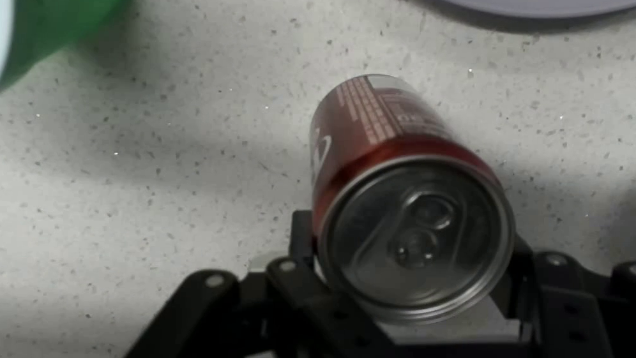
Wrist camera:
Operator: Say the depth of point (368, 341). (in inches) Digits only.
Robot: 3.5
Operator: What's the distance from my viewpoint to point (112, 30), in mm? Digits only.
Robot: 207
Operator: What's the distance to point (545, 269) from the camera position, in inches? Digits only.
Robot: 4.8
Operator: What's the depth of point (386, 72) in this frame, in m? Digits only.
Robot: 0.216
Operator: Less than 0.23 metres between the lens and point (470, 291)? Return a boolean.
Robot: true
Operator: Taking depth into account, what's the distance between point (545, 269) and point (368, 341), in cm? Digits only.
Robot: 6.0
